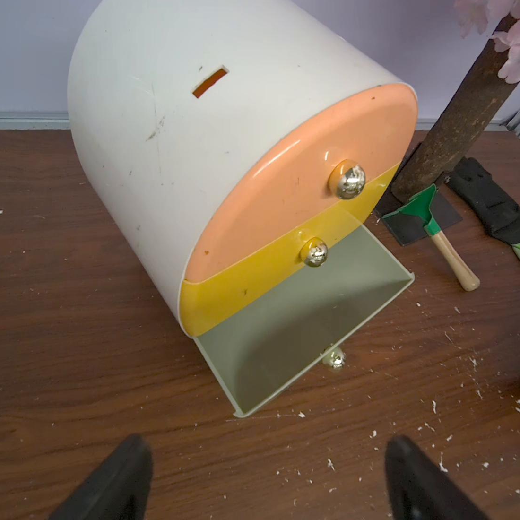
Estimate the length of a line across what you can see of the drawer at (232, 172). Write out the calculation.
Real size ~ 19.7 cm
Edges: (126, 239), (392, 74)
Size in pixels = sqrt((392 - 126)**2 + (239 - 74)**2) = 313 px
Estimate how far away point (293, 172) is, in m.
0.17
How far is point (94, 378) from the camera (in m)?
0.31
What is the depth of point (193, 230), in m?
0.17
